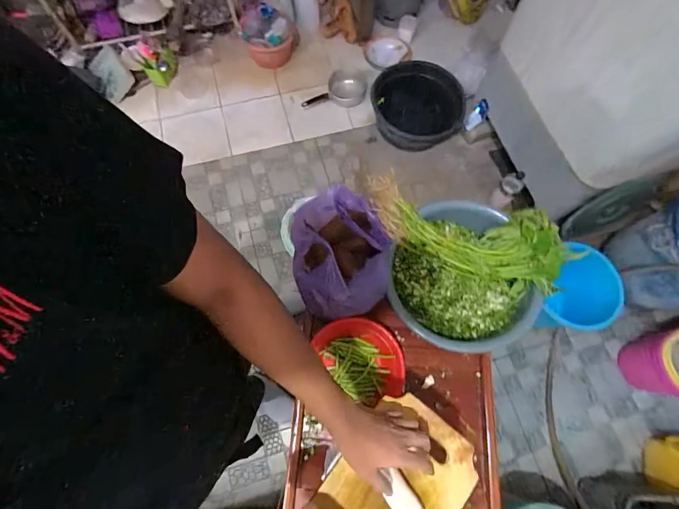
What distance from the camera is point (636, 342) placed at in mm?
1399

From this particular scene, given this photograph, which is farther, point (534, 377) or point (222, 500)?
point (534, 377)

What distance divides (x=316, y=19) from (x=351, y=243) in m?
1.59

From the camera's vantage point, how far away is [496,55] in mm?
1528

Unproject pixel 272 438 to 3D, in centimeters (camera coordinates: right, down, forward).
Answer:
(-24.3, 66.5, 123.5)

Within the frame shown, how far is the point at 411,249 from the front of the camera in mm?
730

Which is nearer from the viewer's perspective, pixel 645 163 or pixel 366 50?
pixel 645 163

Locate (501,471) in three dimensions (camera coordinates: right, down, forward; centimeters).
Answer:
(58.9, 79.2, 124.6)

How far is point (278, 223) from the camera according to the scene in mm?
1468

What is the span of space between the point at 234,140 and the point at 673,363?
196.1cm

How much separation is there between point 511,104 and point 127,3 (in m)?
1.84

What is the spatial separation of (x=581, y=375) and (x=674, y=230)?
61.5cm

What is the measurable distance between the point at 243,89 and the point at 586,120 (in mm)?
1475

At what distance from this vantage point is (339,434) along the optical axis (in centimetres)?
43.0

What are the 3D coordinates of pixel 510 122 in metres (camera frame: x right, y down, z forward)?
(0.713, -0.550, 1.426)

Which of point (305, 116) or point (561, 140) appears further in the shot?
point (305, 116)

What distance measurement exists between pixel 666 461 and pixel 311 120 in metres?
1.89

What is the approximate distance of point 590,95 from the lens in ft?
3.55

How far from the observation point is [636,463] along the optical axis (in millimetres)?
1233

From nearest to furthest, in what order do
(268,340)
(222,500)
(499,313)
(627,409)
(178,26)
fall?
(268,340)
(499,313)
(222,500)
(627,409)
(178,26)

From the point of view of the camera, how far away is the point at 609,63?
100.1 centimetres

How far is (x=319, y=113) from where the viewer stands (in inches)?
64.68

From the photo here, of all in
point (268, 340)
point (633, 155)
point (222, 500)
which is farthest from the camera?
point (222, 500)
